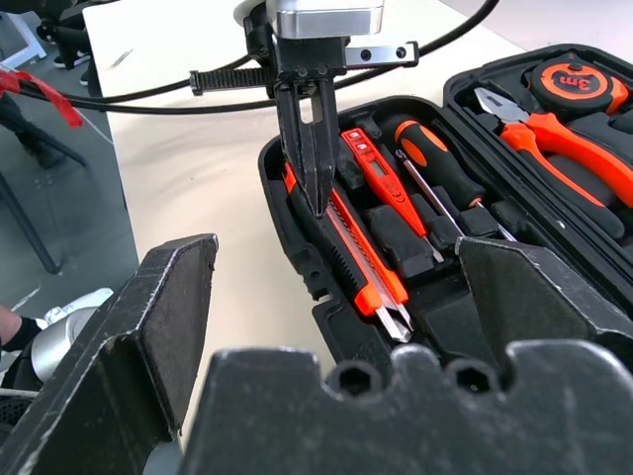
The depth at the surface at (491, 316) is three inches.
Between the knife located at (368, 270) and the orange-and-black handle located at (435, 163), the object deeper in the scene is the orange-and-black handle.
The depth at the surface at (398, 263) is nine inches.
The surface at (266, 301) is at a depth of nine inches.
The surface at (254, 38) is at a depth of eight inches.
